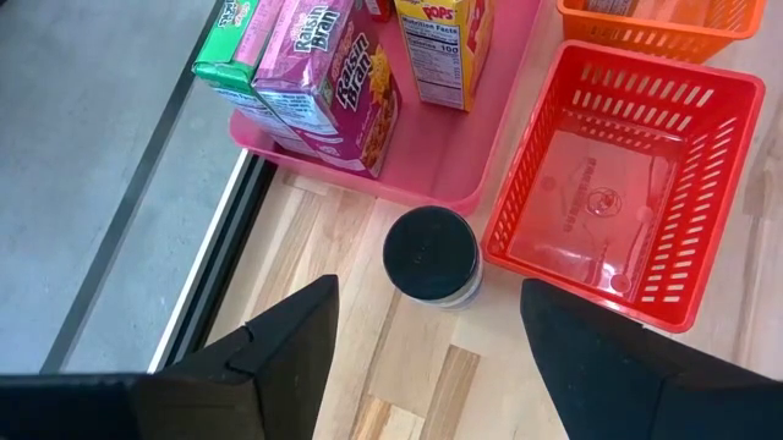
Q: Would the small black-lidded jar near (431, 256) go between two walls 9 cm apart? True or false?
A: true
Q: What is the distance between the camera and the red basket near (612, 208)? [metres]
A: about 0.272 m
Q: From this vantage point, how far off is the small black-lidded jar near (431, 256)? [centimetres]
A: about 18.2 cm
